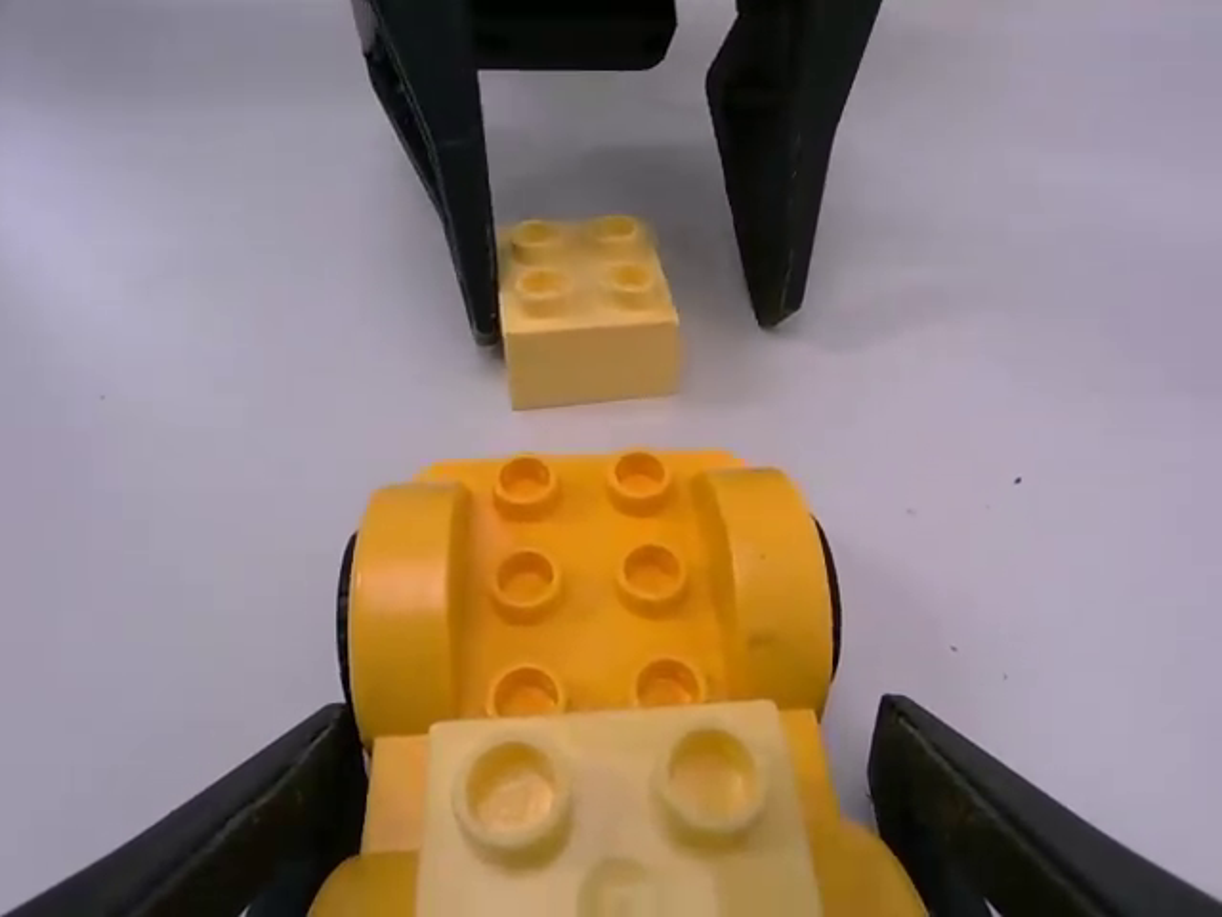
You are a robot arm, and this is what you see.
Please tell me the depth of the block seen at (x=587, y=310) as seen from the camera. [inches] A rough figure will do. Looks like 5 inches.
The block seen at (x=587, y=310) less wide than 0.8 inches? No.
